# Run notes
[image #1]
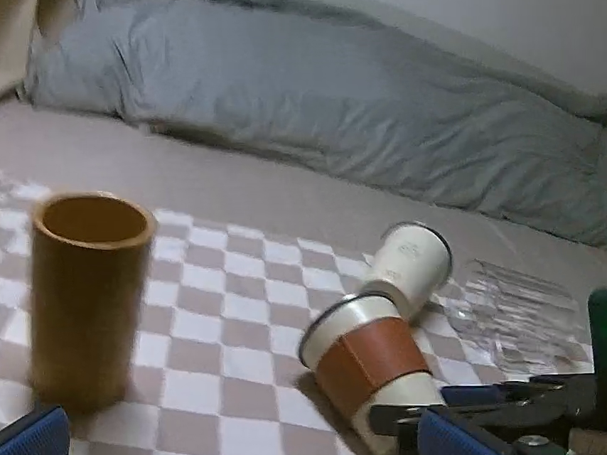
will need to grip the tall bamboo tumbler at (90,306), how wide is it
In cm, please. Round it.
Width-wise, the tall bamboo tumbler at (90,306) comes in at 6 cm.
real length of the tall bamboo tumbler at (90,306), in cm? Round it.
From one end to the other, the tall bamboo tumbler at (90,306) is roughly 14 cm.
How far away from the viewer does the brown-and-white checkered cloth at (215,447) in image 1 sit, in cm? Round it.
The brown-and-white checkered cloth at (215,447) in image 1 appears at a camera distance of 32 cm.
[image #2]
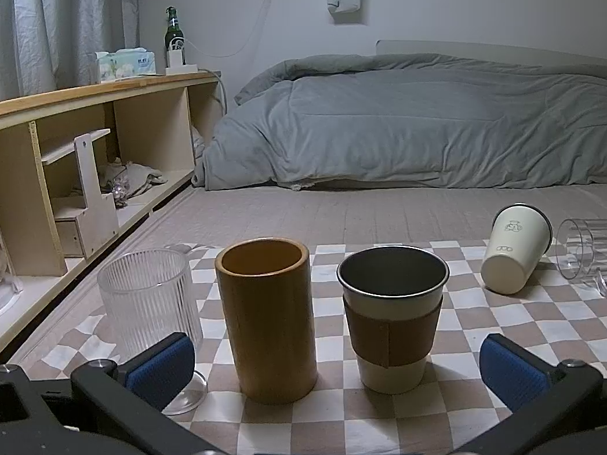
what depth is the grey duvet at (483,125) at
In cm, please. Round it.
From the look of it, the grey duvet at (483,125) is 115 cm from the camera.
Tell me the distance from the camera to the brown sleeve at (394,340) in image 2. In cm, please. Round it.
The distance between the lens and the brown sleeve at (394,340) in image 2 is 31 cm.
